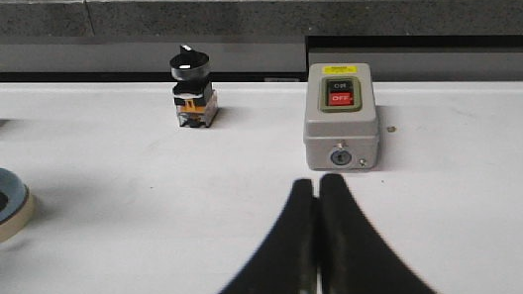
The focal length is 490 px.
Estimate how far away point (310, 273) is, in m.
0.075
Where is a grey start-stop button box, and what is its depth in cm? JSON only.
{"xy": [340, 121], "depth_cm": 37.3}
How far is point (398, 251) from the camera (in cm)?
32.2
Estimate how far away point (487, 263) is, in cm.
31.1
